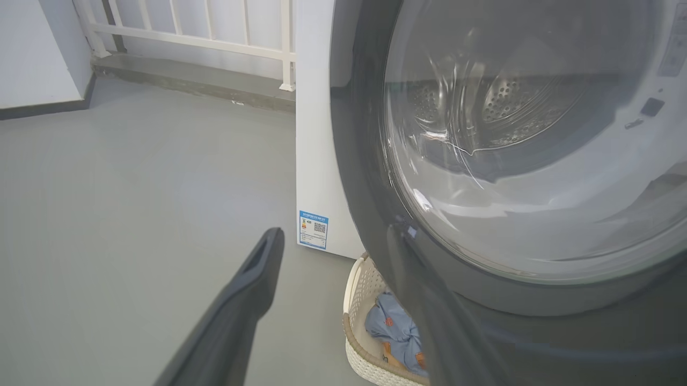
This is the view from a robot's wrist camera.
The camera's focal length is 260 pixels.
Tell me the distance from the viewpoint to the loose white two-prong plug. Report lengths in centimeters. I can't spot any loose white two-prong plug.
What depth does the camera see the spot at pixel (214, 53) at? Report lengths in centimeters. approximately 128.8 cm
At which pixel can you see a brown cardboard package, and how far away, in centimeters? I'd need a view that shows the brown cardboard package, and this one doesn't.
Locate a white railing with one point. (188, 39)
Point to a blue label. (314, 229)
